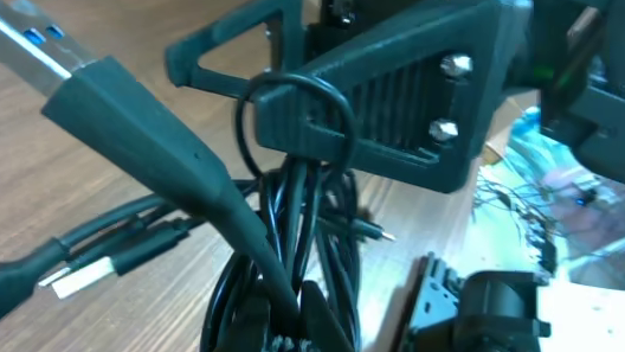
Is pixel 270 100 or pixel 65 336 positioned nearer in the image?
pixel 270 100

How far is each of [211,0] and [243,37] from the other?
0.10 meters

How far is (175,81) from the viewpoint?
0.531 feet

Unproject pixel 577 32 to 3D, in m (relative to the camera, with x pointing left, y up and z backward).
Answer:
(-0.136, 0.074, -0.202)

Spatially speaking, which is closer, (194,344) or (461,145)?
(461,145)

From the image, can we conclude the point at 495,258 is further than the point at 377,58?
Yes

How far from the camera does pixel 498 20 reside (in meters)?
0.12

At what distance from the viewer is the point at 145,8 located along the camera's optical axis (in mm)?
557

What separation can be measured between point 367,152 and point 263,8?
9.4 cm

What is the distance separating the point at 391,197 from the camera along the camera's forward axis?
59.4 centimetres

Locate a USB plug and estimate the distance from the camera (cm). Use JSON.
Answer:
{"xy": [21, 30], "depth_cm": 4.7}

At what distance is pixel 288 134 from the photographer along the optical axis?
0.360ft

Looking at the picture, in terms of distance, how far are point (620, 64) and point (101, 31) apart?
1.784 ft

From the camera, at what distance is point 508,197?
2.60 metres

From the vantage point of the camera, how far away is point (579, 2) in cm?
18.7

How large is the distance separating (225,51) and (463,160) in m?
0.53

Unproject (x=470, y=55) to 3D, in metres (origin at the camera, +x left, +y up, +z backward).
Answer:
(-0.048, 0.037, -0.119)

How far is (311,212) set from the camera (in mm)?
105
